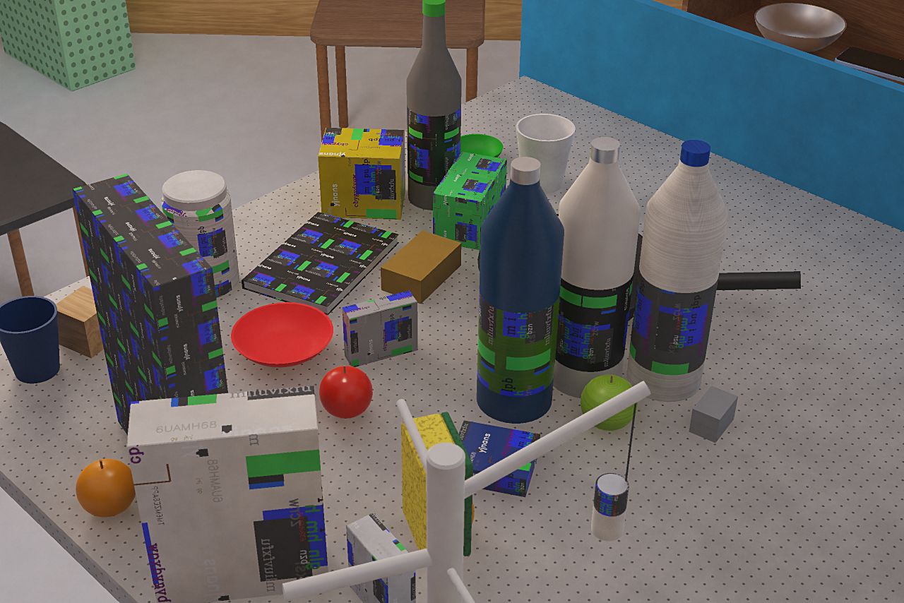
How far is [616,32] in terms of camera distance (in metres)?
1.95

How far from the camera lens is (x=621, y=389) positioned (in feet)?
4.46

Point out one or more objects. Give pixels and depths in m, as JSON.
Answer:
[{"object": "block", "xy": [421, 265], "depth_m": 1.592}]

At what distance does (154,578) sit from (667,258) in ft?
2.02

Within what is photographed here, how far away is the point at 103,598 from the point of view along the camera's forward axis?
2193 millimetres

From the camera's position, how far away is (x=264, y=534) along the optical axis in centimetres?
114.1

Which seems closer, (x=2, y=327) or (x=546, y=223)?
(x=546, y=223)

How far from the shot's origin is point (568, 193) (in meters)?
1.32

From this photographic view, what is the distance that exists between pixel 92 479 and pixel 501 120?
3.271ft

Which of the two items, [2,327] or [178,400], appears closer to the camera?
[178,400]

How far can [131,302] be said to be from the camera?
3.811ft

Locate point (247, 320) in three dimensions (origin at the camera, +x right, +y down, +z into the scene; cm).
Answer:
(-25.1, 2.4, 151.6)

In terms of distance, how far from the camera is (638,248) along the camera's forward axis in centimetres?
163.6

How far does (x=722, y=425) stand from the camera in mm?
1372

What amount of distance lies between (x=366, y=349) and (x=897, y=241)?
0.78 metres

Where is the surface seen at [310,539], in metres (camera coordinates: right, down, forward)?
(-0.133, 0.223, 1.154)

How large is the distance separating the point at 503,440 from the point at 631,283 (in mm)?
226

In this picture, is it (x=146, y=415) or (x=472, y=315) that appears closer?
(x=146, y=415)
